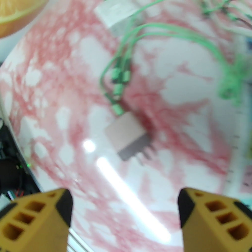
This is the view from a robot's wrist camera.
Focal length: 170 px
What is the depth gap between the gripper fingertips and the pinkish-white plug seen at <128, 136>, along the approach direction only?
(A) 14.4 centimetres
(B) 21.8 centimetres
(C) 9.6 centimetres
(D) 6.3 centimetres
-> (C) 9.6 centimetres
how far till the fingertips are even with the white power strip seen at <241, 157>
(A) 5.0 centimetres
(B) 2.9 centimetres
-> (A) 5.0 centimetres
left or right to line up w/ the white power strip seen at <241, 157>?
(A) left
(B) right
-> (B) right
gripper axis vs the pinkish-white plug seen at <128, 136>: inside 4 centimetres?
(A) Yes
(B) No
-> (A) Yes
